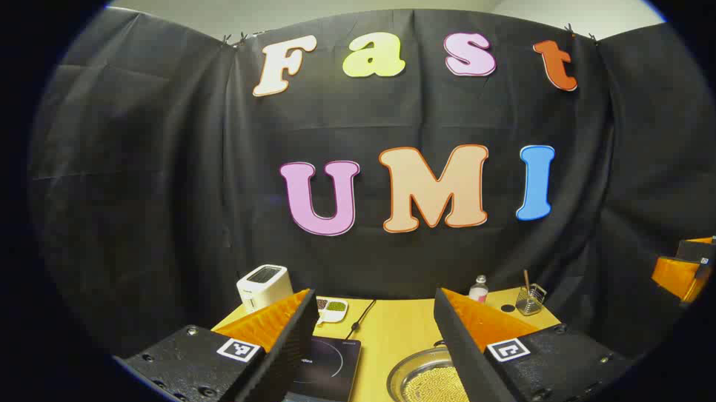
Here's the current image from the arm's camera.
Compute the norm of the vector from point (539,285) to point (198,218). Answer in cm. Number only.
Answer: 139.9
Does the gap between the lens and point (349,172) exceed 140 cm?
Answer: no
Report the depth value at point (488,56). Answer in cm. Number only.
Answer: 58.9
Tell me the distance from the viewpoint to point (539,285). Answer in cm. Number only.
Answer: 69.0
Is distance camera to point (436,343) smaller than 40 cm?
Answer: no
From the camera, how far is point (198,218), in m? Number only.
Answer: 0.788
